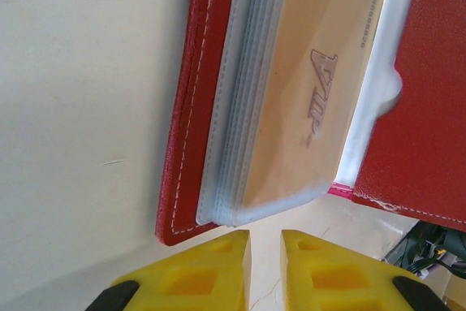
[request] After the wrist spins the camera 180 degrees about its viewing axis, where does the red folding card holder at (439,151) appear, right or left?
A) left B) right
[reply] A
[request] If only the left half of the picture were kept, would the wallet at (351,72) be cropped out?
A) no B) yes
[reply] B
